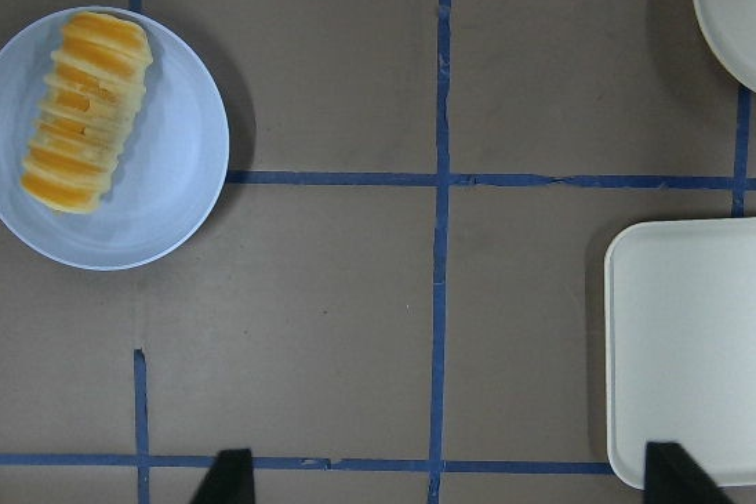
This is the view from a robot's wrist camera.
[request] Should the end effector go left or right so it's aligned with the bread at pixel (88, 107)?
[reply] left
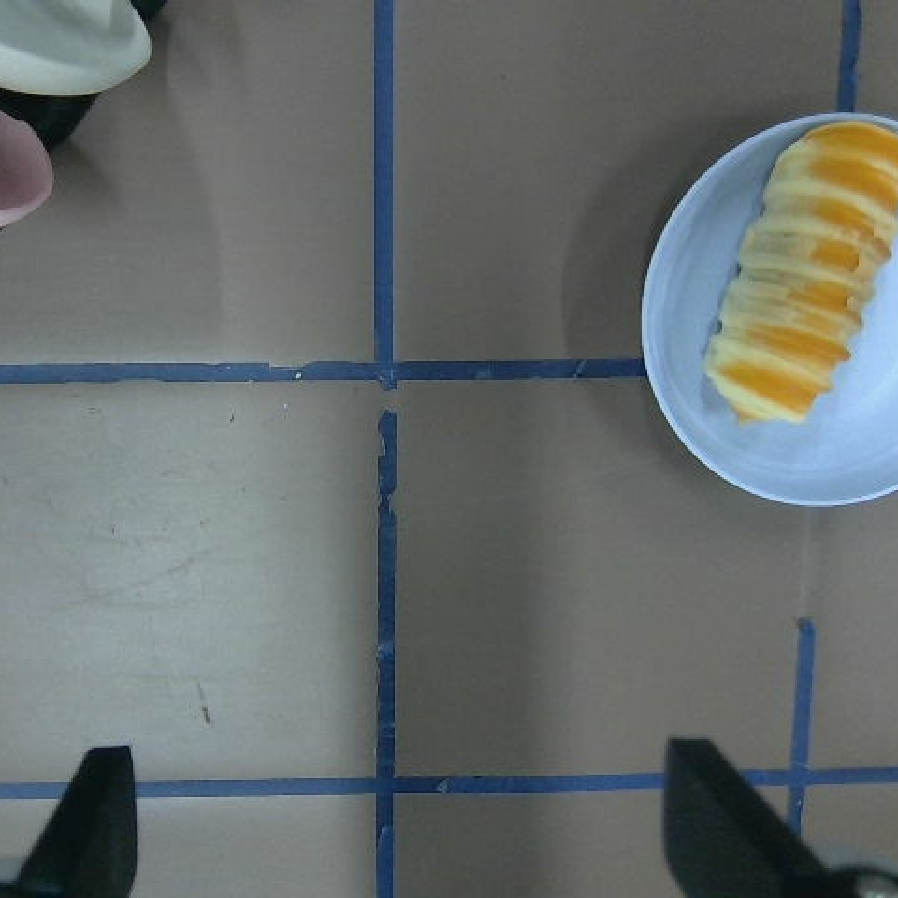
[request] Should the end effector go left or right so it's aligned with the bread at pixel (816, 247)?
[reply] right
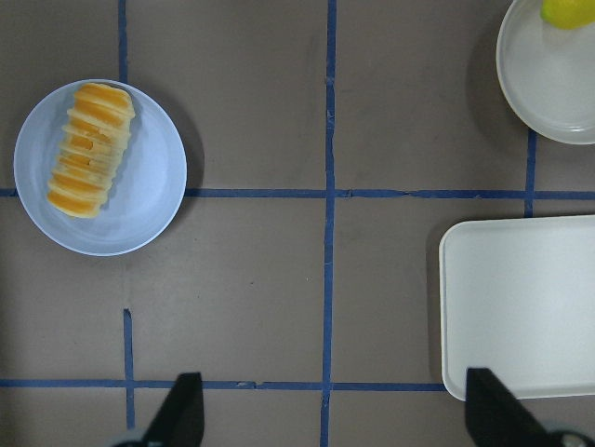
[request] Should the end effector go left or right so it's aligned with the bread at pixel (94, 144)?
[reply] left
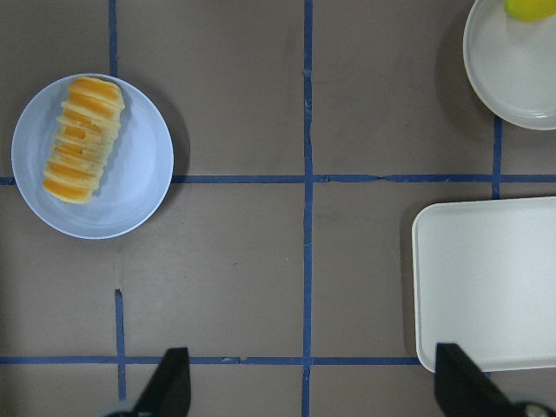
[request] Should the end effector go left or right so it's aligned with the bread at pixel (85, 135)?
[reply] left
